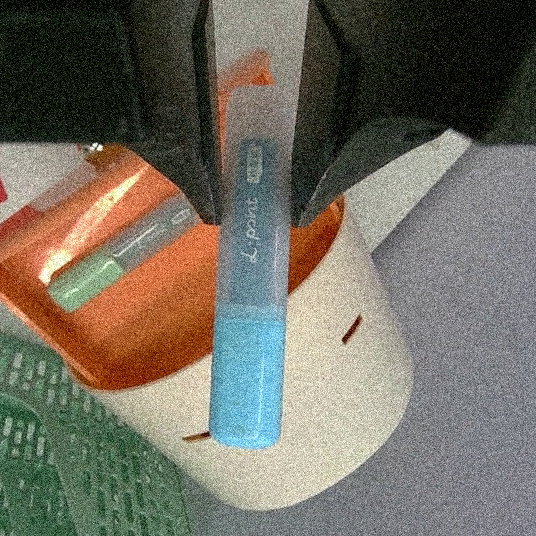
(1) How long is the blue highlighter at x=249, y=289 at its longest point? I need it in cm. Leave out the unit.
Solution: 12.1
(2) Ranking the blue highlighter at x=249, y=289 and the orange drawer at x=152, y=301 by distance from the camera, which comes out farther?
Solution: orange drawer
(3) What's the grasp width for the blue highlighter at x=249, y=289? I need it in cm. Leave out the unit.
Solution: 2.3
